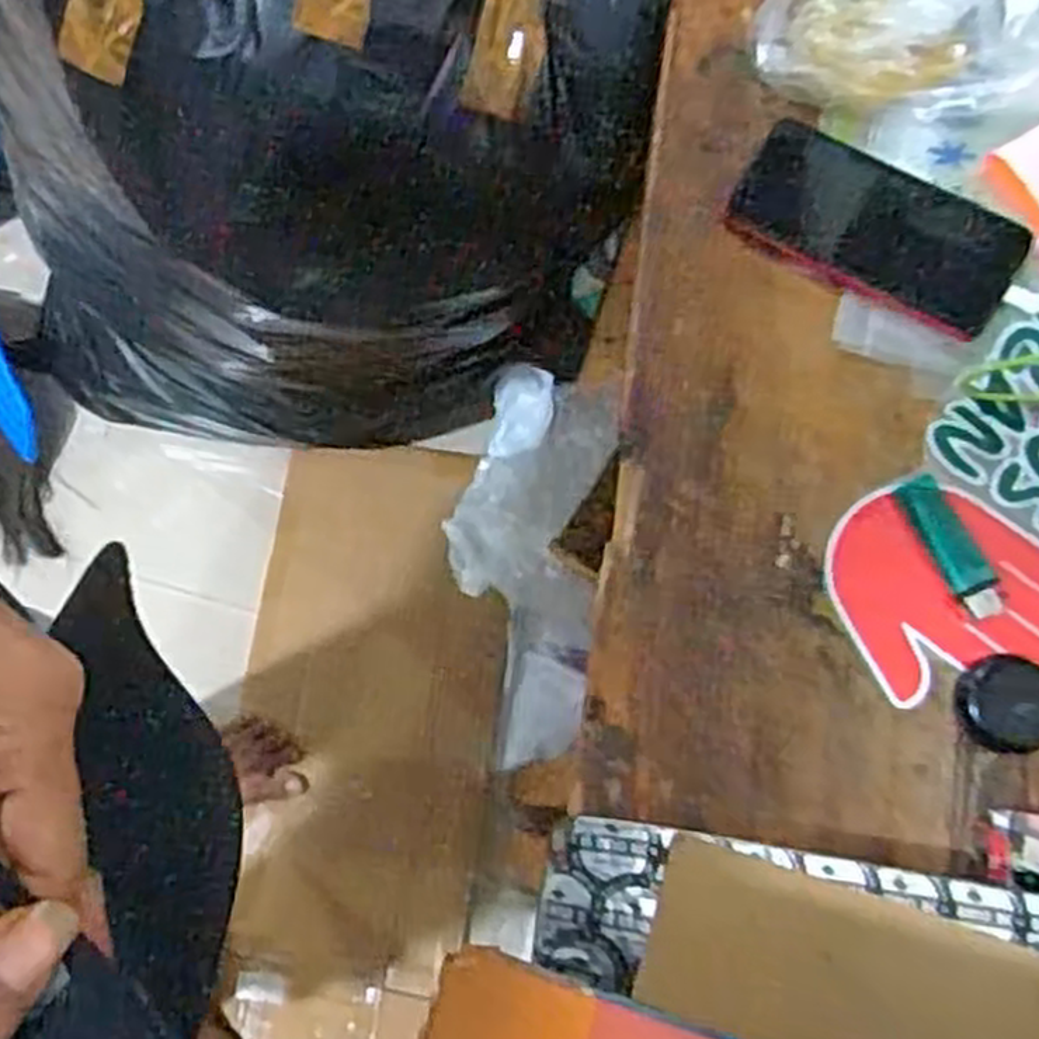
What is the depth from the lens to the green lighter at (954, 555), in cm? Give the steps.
Edge pixels: (908, 478), (996, 615)
True size parallel to the image plane ≈ 8.3 cm
Apparent size = √((996 − 908)² + (615 − 478)²) = 163 px
Focal length ≈ 1080 px
Distance from the camera = focal length × true size / apparent size = 1080 × 8.3 / 163 = 55.0 cm
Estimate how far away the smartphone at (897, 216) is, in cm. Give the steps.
Edge pixels: (744, 170), (1006, 290)
True size parallel to the image plane ≈ 16.1 cm
Apparent size = √((1006 − 744)² + (290 − 170)²) = 288 px
Distance from the camera = focal length × true size / apparent size = 1080 × 16.1 / 288 = 60.4 cm
